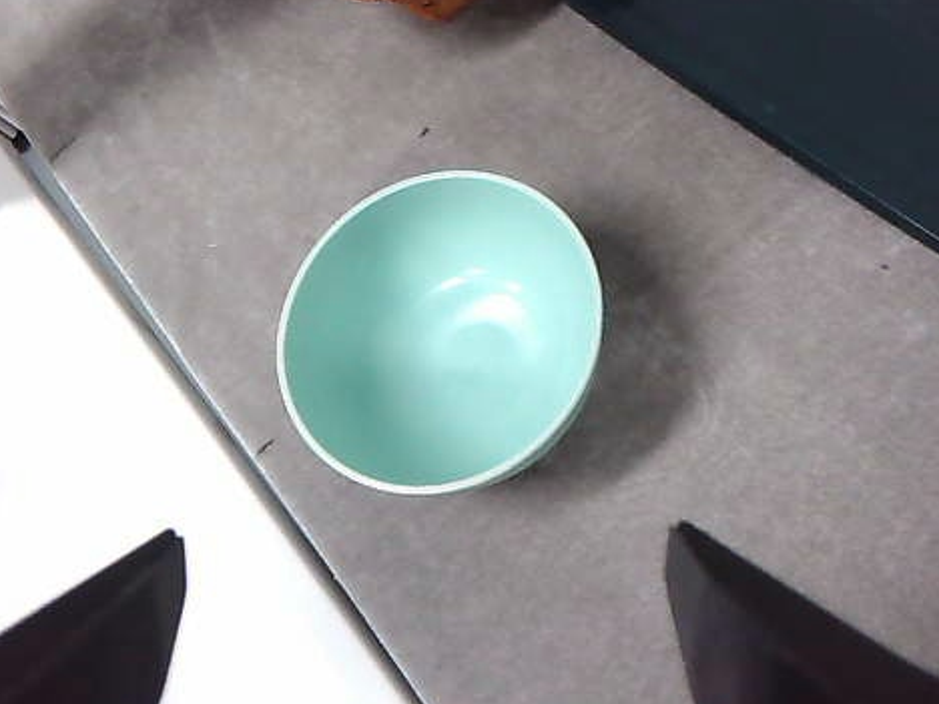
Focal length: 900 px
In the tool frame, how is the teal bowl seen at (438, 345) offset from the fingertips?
Right: 0.5 centimeters; down: 6.5 centimeters; forward: 24.0 centimeters.
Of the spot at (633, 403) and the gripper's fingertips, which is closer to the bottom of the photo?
The gripper's fingertips.
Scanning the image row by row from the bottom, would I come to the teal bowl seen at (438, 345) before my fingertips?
Nope.
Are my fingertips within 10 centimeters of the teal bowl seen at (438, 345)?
Nope.
